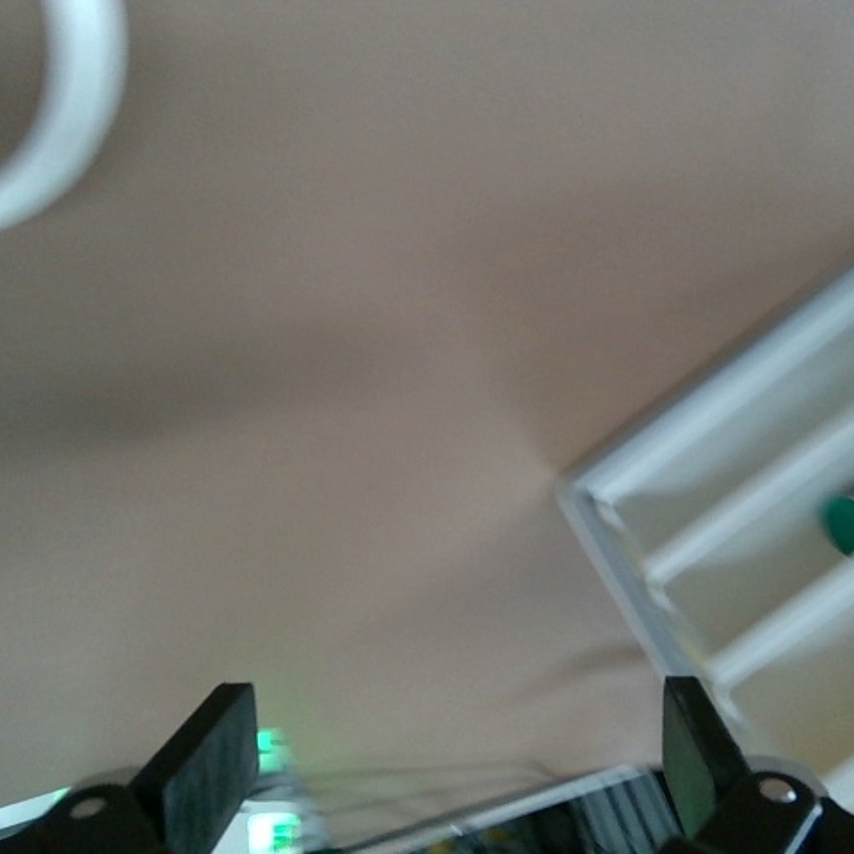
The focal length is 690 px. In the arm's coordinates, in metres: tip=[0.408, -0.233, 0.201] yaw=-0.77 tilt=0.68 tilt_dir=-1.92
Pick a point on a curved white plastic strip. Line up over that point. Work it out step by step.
Curved white plastic strip: pixel (84, 80)
Going straight down, the gripper lands at: (335, 293)
Error right in the picture: about -0.068 m
Error up in the picture: about 0.099 m
Picture right, in the arm's axes = (cos(yaw), sin(yaw)) = (cos(-0.77), sin(-0.77)) = (0.718, -0.696)
Picture up, in the arm's axes = (-sin(yaw), cos(yaw)) = (0.696, 0.718)
Move = error right * picture right + error up * picture up = -0.068 * (0.718, -0.696) + 0.099 * (0.696, 0.718) = (0.020, 0.118) m
Target = tip + move = (0.408, -0.233) + (0.020, 0.118) = (0.428, -0.115) m
Distance to move = sqrt(0.020^2 + 0.118^2) = 0.120 m
Lined up before moving (within 0.02 m)? 0.120 >= 0.02, so no
